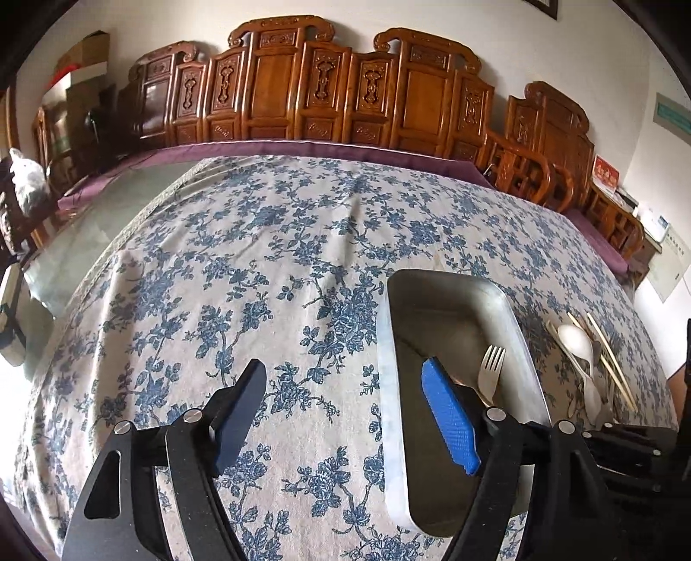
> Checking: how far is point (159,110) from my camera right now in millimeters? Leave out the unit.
921
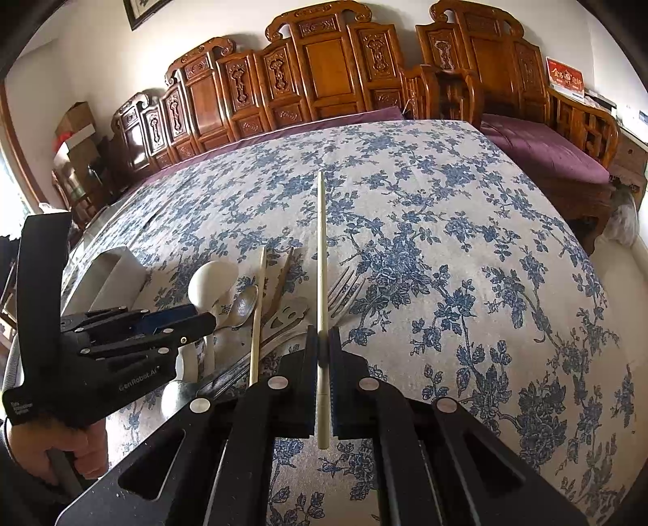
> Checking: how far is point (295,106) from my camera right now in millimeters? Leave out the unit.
1016
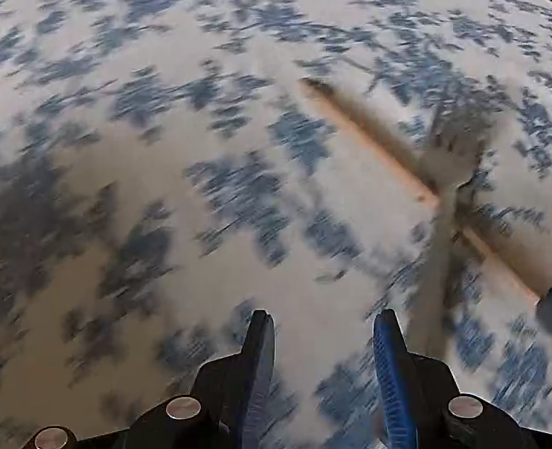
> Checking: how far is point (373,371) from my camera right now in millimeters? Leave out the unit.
147
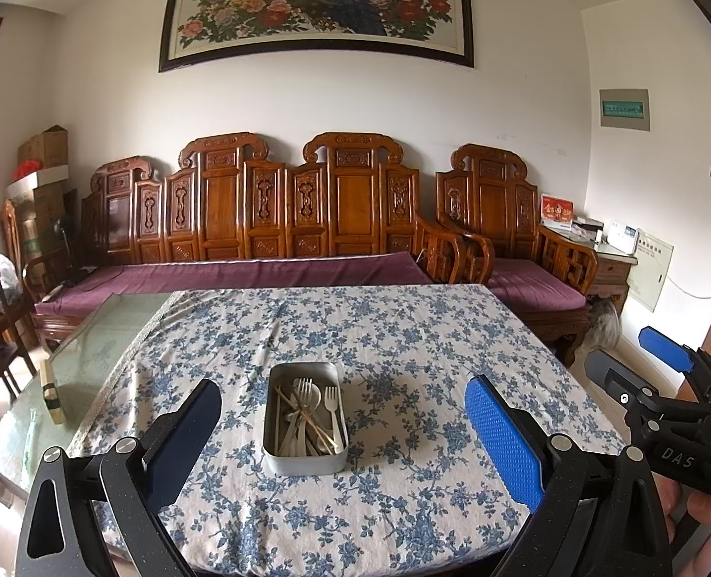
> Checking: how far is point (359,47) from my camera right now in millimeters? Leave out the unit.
1257
